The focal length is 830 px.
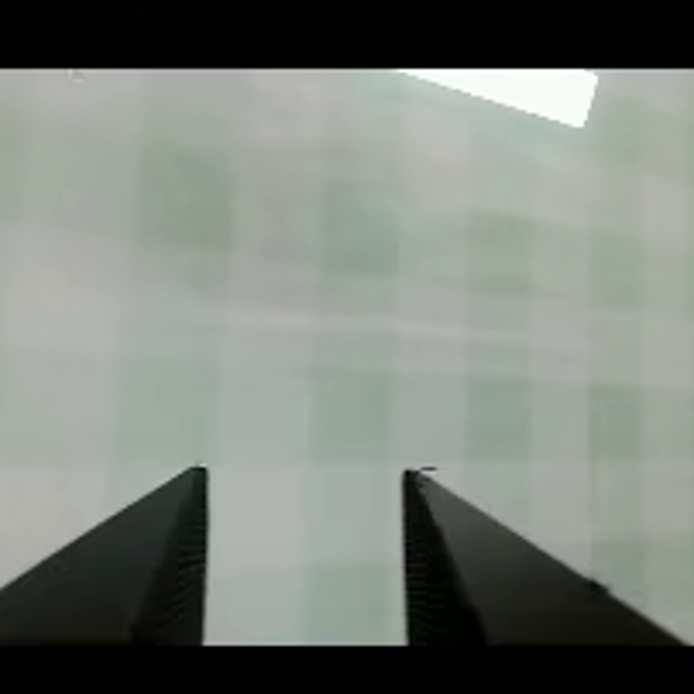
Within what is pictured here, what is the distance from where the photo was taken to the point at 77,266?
282 millimetres

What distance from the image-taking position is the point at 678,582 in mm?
419

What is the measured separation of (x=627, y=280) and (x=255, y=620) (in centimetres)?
25.6

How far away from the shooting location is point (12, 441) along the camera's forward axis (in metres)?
0.26

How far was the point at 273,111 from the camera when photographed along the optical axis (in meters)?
0.33

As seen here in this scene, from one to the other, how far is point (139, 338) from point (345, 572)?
120 millimetres

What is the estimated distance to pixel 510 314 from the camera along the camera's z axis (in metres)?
0.38

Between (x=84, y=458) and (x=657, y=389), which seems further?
(x=657, y=389)

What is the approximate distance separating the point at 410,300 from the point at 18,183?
16.2 centimetres

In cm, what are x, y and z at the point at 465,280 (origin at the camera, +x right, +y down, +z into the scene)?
(5.3, -3.0, 37.1)

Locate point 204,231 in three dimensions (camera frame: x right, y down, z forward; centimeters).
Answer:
(-5.3, -4.3, 30.8)

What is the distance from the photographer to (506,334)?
380mm

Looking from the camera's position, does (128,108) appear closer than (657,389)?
Yes

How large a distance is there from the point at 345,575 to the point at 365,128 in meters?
0.18

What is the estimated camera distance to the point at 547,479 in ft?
1.25

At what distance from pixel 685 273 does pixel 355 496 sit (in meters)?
0.24

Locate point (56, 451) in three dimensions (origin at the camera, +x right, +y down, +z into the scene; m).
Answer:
(-0.096, 0.035, 0.270)

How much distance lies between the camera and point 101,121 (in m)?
0.29

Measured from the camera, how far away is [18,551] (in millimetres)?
259

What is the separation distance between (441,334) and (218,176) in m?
0.12
